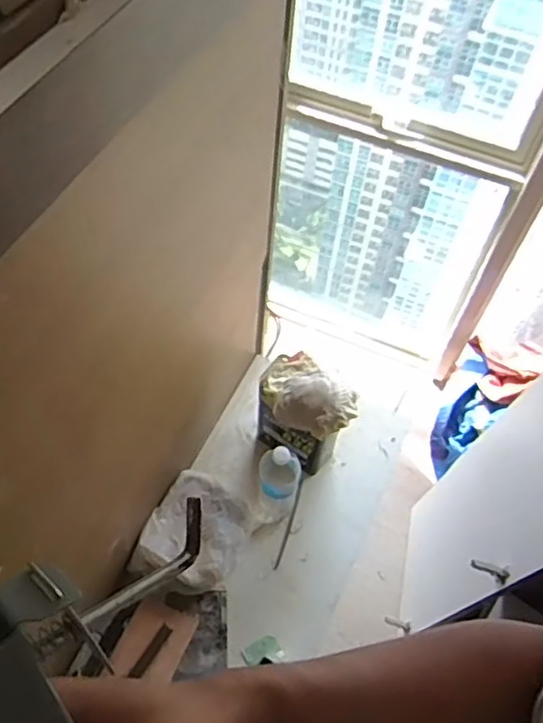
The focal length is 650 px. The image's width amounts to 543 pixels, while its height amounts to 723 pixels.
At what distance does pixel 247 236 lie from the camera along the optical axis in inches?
46.00

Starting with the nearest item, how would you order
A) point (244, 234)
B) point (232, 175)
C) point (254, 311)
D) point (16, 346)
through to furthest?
point (16, 346), point (232, 175), point (244, 234), point (254, 311)

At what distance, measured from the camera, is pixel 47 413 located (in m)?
0.738

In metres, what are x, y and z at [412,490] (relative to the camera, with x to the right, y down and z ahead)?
(0.495, 0.458, 2.262)

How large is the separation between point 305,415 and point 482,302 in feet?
3.905

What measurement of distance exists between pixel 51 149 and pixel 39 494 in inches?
19.14

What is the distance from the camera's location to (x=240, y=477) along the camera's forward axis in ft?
4.599

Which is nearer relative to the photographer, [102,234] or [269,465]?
[102,234]

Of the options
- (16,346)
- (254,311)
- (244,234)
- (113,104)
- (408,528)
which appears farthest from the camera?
(408,528)

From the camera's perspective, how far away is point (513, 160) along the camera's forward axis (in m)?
1.810

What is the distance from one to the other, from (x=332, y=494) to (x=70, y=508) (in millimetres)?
658

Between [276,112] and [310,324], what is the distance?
1.477 meters

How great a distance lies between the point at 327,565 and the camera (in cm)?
131.6

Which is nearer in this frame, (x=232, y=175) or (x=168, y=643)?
(x=232, y=175)

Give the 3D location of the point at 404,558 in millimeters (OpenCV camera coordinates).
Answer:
(425, 632, 2035)

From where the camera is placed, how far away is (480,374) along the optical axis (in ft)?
6.962

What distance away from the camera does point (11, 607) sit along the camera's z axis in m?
0.201

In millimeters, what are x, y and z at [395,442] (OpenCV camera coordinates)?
(283, 188, 1469)

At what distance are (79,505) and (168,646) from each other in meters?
0.422

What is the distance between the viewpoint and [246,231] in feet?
3.786

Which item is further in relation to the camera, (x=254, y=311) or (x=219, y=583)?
(x=254, y=311)

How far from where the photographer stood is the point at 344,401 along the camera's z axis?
121.7 cm

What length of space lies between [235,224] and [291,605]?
737mm
